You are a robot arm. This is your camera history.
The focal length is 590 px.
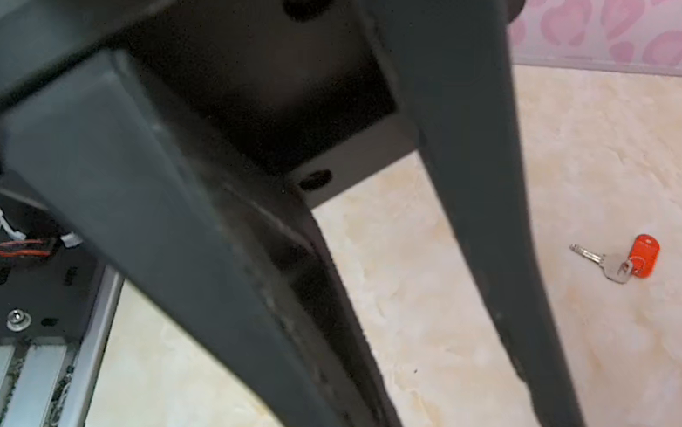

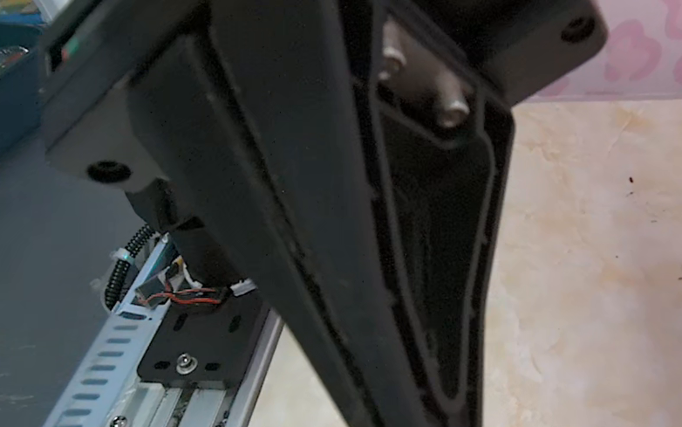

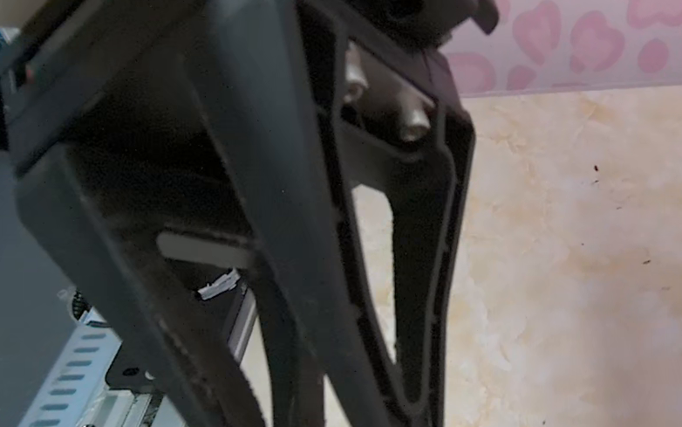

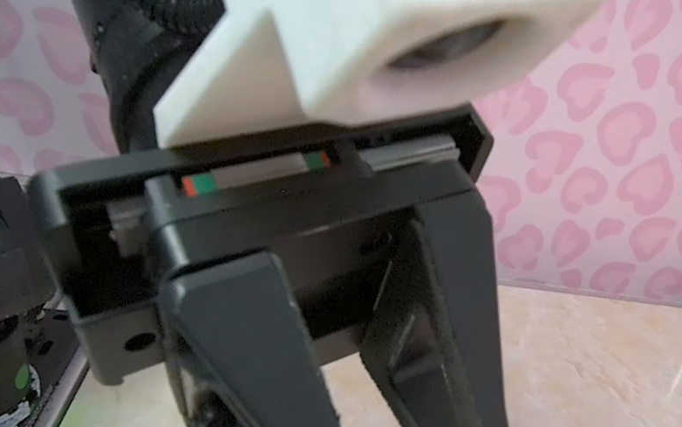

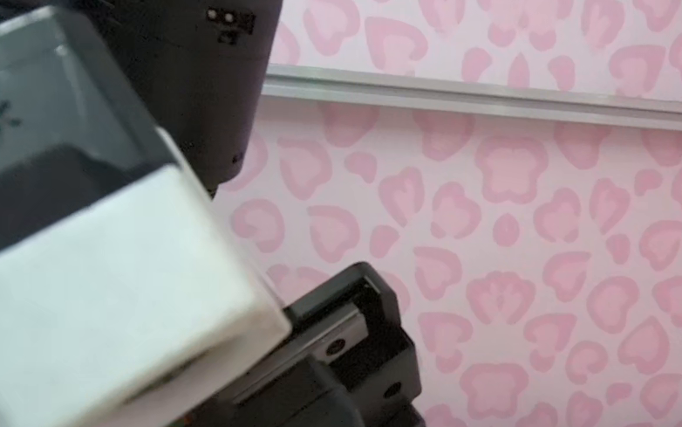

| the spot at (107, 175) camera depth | 7.8 centimetres |
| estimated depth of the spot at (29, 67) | 8.3 centimetres |
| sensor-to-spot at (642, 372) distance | 70.0 centimetres |
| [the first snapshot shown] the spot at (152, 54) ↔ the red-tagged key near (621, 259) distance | 45.5 centimetres |
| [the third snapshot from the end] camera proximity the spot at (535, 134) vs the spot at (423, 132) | the spot at (423, 132) |
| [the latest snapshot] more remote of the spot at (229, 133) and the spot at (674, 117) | the spot at (674, 117) |
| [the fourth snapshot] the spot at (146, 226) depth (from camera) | 12.2 centimetres |
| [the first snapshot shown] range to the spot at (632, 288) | 43.7 centimetres |
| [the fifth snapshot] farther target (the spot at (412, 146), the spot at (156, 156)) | the spot at (412, 146) |
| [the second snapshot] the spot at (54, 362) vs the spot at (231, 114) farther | the spot at (54, 362) |
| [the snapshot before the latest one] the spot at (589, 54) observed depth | 62.9 centimetres |
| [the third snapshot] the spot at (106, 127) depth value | 12.1 centimetres |
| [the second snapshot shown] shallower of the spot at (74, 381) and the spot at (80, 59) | the spot at (80, 59) |
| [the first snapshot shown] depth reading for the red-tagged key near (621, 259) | 45.7 centimetres |
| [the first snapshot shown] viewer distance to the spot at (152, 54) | 8.7 centimetres |
